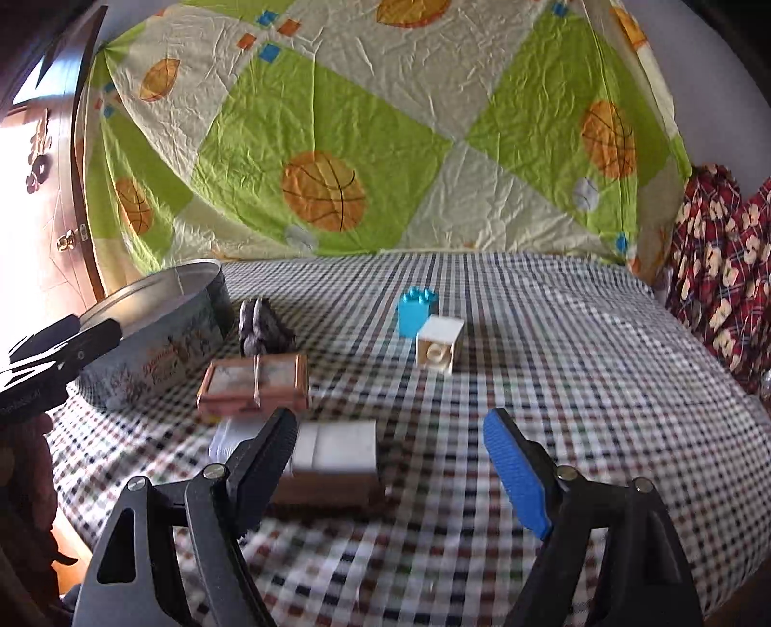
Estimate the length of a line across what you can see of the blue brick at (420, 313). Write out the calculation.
Physical span ≈ 3.8 cm
Edges: (398, 313), (437, 313)
Span in the image = 437 - 398 = 39 px
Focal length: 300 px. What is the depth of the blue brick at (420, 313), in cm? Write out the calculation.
Distance = focal length * physical span / span in the image = 300 * 3.8 / 39 = 29.2 cm
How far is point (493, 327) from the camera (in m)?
0.302
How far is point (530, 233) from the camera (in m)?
0.482
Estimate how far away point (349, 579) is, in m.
0.103
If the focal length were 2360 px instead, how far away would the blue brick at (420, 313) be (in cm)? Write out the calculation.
Distance = focal length * physical span / span in the image = 2360 * 3.8 / 39 = 229.9 cm
